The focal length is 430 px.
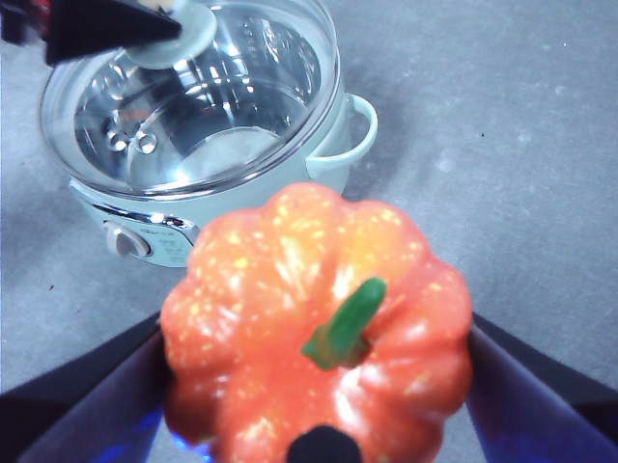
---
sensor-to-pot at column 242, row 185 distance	30.0 cm
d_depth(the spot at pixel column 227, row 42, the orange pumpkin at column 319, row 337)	33.8 cm
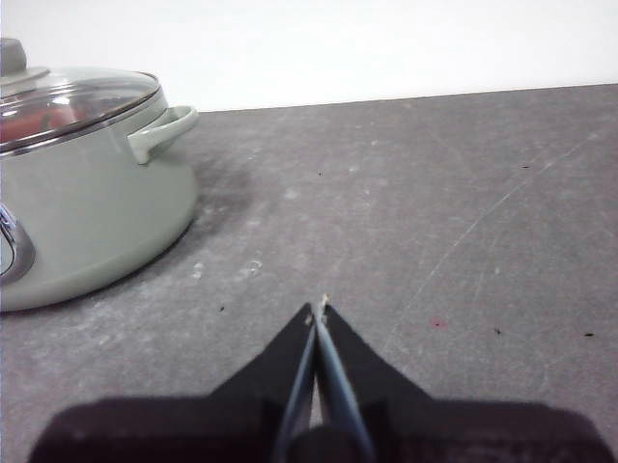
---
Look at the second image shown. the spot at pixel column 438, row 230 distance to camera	38.7 cm
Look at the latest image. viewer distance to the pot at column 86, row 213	32.3 cm
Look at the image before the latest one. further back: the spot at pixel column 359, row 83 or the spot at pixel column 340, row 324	The spot at pixel column 359, row 83
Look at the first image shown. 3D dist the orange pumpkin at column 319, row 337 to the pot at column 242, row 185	22.9 cm
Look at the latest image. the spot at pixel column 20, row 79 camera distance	34.8 cm
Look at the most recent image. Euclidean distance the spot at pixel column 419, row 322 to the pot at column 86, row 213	25.3 cm
